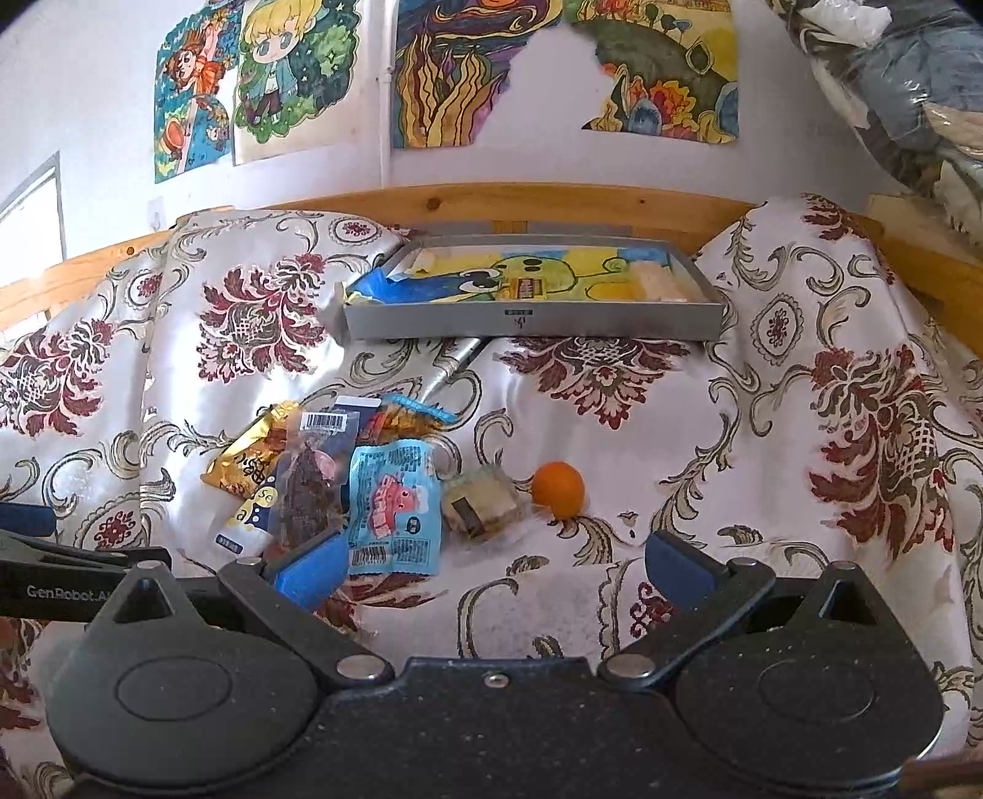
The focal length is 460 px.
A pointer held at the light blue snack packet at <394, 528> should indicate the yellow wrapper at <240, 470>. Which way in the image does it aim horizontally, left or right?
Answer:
Left.
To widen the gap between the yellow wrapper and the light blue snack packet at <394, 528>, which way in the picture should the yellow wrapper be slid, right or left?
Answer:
Left.
